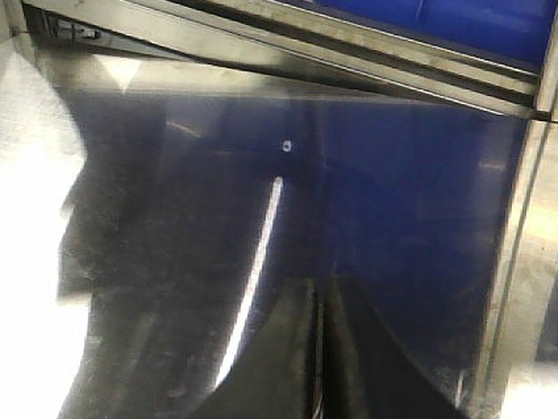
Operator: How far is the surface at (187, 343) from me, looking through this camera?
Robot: Close to 40.6 centimeters.
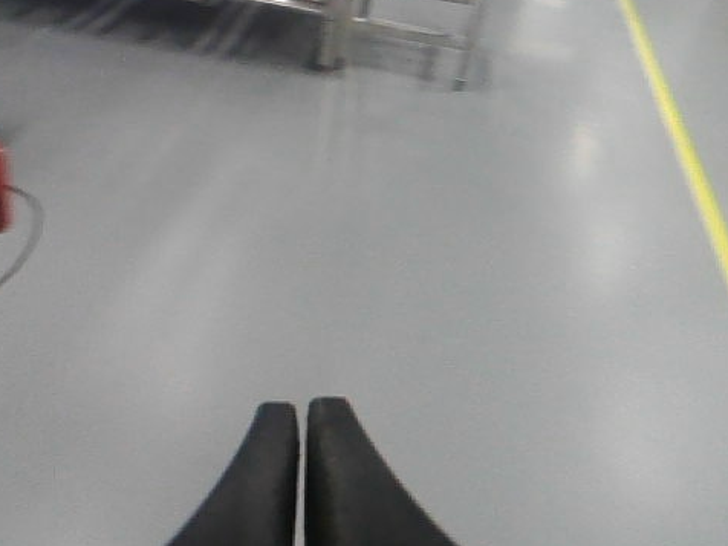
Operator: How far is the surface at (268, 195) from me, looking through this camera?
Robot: Close to 213.1 centimeters.
